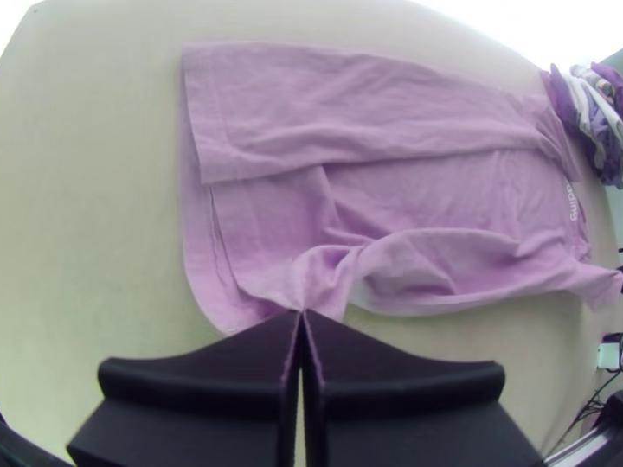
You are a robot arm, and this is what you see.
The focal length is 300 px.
**Range to the spot at pixel (247, 188)?**
20.4 cm

**Distance of the spot at pixel (285, 141) from the lens?**
21.6 cm

**Which one is closer up, the spot at pixel (402, 219) or the spot at pixel (441, 118)?**
The spot at pixel (402, 219)

**I'm trying to tell which is farther from the camera, the spot at pixel (319, 195) or the spot at pixel (497, 313).**
The spot at pixel (497, 313)

